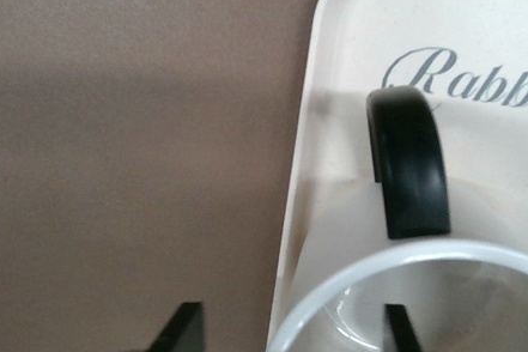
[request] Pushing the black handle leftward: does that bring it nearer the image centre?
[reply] Yes.
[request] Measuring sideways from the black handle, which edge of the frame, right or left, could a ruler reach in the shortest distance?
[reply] Right.
